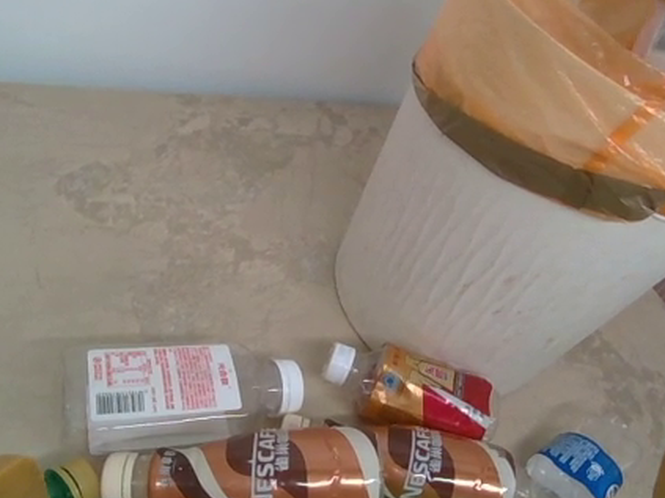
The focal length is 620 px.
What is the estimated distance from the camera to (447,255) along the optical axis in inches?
16.75

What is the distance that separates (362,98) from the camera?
80.6 centimetres

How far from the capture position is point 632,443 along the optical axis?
0.56 metres

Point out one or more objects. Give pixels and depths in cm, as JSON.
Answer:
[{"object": "small red-labelled bottle", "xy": [417, 387], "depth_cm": 44.8}, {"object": "table", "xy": [79, 195], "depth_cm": 52.8}]

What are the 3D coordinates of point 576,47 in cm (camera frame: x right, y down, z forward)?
(12.6, -10.4, 31.4)

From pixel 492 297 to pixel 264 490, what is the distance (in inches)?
7.80

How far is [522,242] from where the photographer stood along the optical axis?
38.6 centimetres

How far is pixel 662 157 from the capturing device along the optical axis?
31.7 centimetres

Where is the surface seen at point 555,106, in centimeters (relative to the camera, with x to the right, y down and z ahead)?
(12.0, -7.7, 32.9)

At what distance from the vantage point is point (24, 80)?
62.6 centimetres

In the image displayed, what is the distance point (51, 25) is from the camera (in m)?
0.59

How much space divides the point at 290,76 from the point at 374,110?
125mm

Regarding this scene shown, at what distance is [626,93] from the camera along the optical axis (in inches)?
12.07

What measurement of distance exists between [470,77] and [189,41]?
39.4 centimetres

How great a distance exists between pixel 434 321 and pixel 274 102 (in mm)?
379

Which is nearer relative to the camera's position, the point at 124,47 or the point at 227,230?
the point at 227,230

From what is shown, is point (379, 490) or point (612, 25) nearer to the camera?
point (379, 490)

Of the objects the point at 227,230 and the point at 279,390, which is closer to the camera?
the point at 279,390
